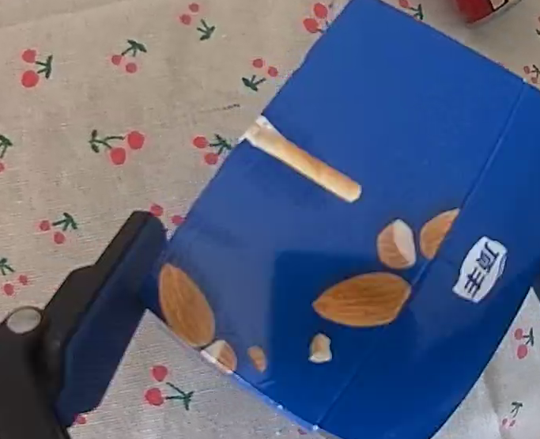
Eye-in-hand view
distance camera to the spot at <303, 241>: 9.7 cm
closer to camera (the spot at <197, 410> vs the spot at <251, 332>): the spot at <251, 332>
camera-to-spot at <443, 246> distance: 9.5 cm
